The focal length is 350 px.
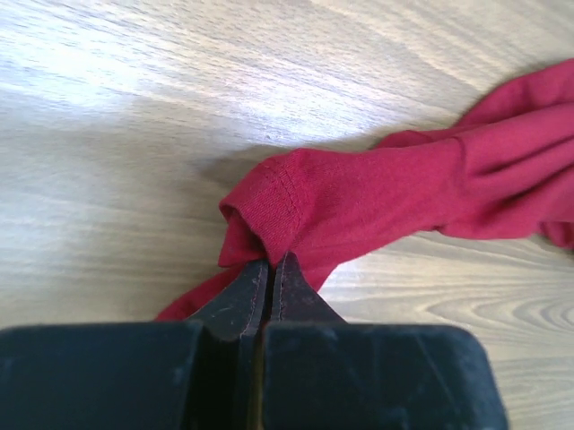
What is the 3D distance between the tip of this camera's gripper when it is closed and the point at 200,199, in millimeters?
44

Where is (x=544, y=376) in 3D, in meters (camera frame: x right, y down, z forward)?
(0.229, 0.141, 0.312)

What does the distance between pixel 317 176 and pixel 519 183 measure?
131mm

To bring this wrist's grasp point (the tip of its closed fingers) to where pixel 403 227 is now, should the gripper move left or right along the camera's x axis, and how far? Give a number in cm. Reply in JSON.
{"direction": "right", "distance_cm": 6.5}

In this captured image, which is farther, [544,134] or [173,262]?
[544,134]

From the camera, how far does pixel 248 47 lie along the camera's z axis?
0.15m

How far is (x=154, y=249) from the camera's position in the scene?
0.512ft

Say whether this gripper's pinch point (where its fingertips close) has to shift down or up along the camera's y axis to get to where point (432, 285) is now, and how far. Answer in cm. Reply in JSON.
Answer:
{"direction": "down", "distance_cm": 2.6}

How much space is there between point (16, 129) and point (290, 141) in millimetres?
108

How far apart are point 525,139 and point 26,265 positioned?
0.25 metres

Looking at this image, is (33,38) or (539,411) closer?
(33,38)

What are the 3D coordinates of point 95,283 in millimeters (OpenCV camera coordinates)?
(-84, 27, 150)

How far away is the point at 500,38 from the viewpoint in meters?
0.20

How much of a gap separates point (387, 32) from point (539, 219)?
0.15 m

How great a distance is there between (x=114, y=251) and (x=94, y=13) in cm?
9.2

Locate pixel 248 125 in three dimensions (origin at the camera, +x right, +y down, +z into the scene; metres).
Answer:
(-0.018, -0.043, 0.159)

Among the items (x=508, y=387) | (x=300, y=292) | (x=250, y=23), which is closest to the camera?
(x=300, y=292)

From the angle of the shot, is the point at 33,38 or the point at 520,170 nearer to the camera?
the point at 33,38

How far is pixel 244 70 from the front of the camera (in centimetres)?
15.2

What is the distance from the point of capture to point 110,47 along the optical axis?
0.433ft

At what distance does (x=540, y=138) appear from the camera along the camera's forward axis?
0.20 m

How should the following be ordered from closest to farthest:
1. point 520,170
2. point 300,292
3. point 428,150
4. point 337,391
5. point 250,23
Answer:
point 337,391
point 300,292
point 250,23
point 428,150
point 520,170

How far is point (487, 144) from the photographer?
0.19m

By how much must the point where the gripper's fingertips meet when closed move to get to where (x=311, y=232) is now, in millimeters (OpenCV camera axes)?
(15, -11, 3)

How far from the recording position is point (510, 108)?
0.680 ft

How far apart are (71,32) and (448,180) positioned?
0.18 m

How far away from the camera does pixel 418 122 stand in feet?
0.63
